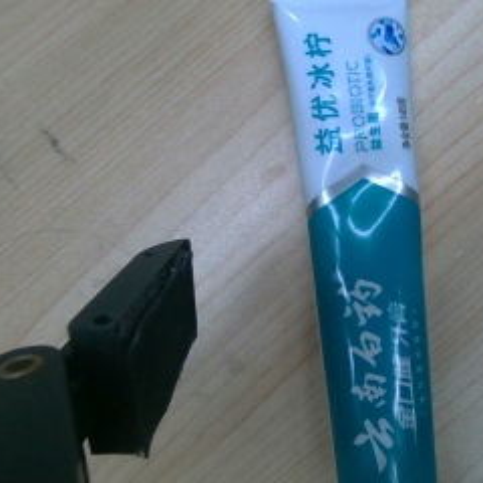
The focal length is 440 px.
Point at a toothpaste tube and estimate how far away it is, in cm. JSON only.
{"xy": [343, 37], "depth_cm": 13.3}
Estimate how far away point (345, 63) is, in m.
0.132
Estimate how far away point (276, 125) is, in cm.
14.8
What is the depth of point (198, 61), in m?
0.149
